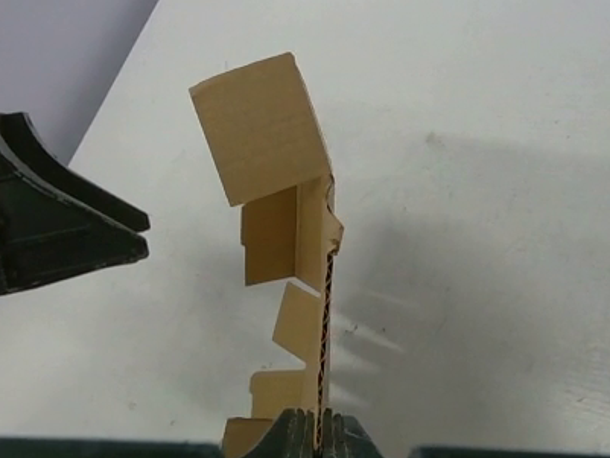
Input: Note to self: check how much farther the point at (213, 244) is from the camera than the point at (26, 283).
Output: 0.224 metres
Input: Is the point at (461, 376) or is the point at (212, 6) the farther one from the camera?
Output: The point at (212, 6)
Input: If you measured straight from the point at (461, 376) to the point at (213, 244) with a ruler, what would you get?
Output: 0.260 metres
